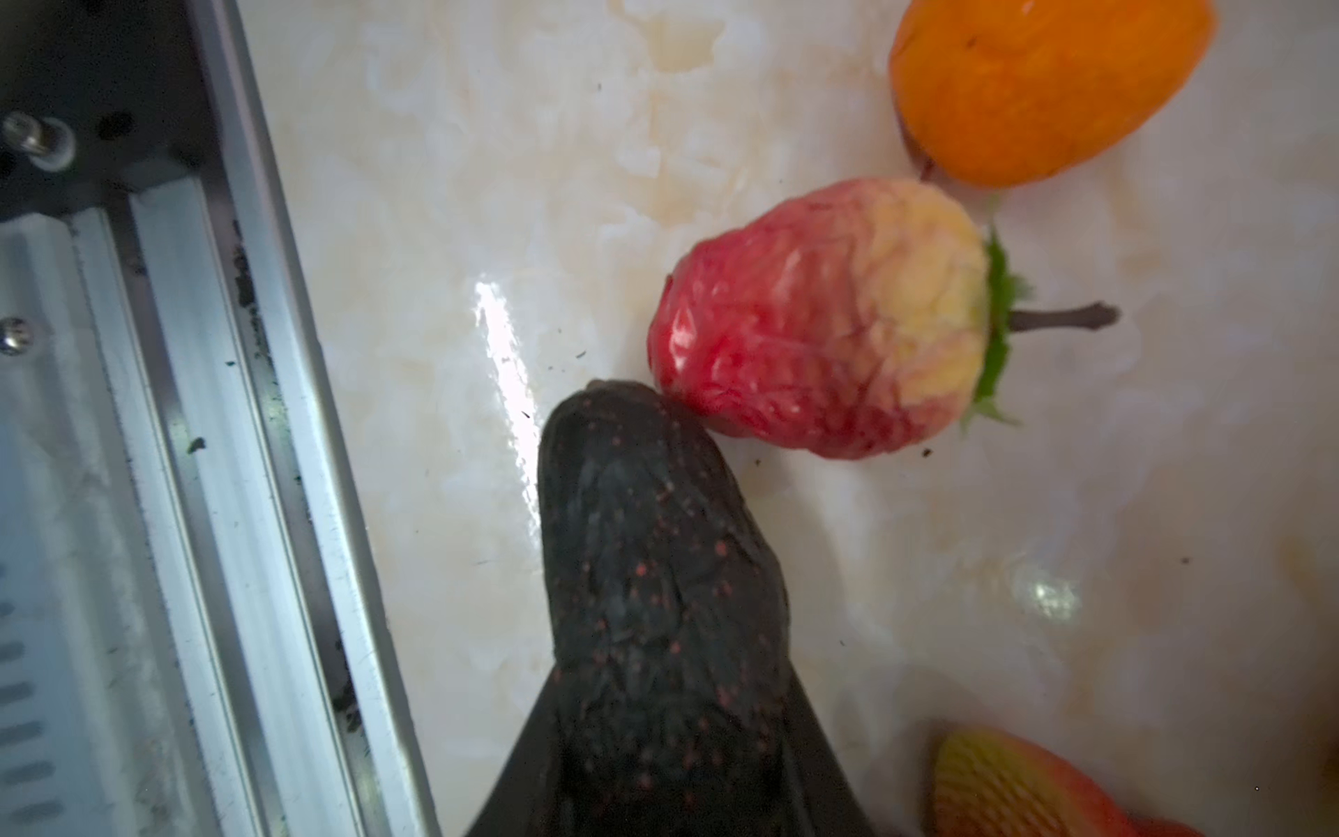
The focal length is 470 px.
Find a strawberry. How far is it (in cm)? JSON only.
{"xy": [834, 321], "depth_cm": 7.7}
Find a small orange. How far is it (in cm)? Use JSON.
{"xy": [1025, 82], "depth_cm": 8.2}
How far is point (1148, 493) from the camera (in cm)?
11.8
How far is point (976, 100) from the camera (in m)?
0.087
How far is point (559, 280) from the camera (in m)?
0.126
